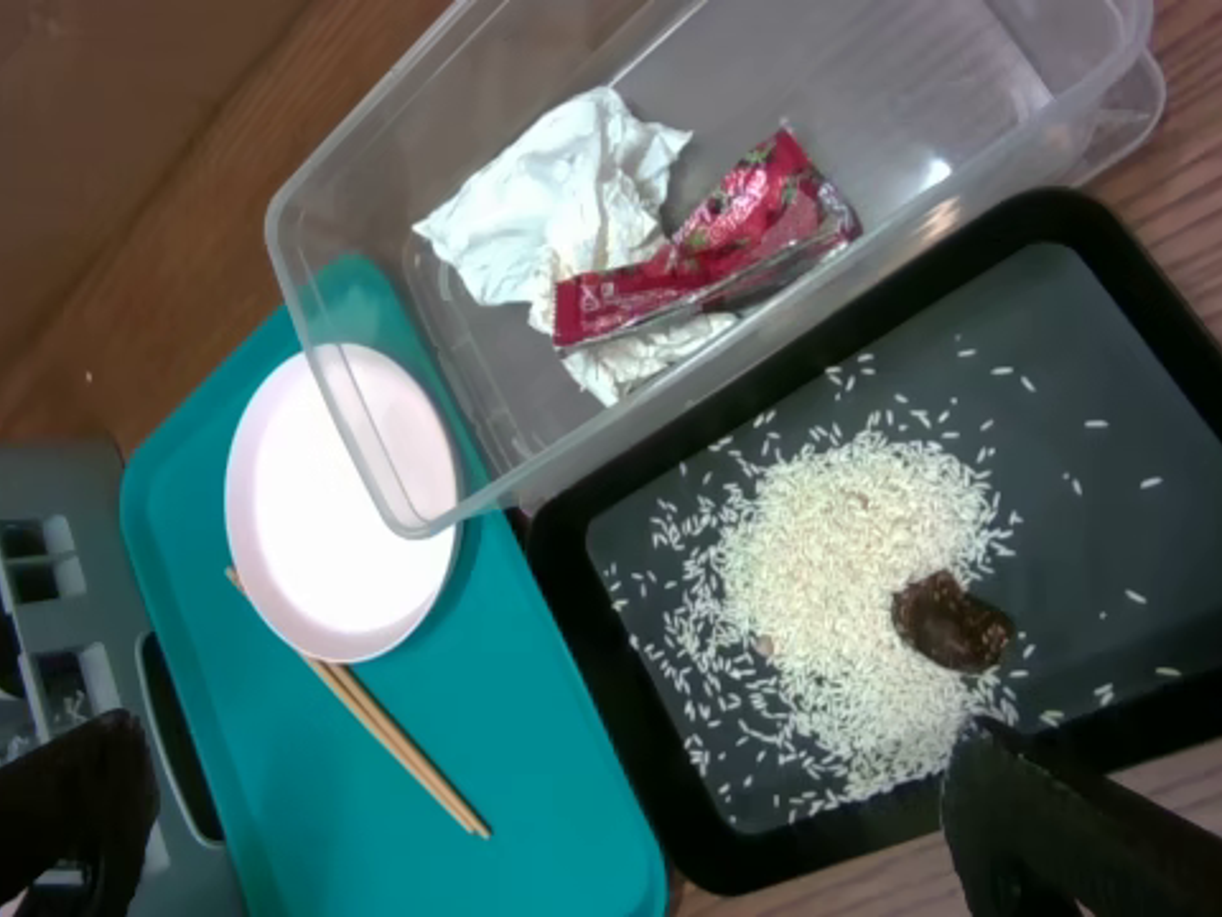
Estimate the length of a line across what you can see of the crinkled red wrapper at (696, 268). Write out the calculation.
Actual size ≈ 12.2 cm
Edge pixels: (586, 345), (827, 178)
Apparent size = √((827 − 586)² + (345 − 178)²) = 293 px
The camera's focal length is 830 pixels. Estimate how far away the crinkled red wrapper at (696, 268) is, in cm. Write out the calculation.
Distance = focal length × actual size ÷ apparent size = 830 × 12.2 ÷ 293 = 34.6 cm
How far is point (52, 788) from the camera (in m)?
0.076
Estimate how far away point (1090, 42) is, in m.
0.303
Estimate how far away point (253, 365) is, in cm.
54.4
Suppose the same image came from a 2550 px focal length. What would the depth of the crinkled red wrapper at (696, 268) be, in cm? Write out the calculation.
Distance = focal length × actual size ÷ apparent size = 2550 × 12.2 ÷ 293 = 106.2 cm
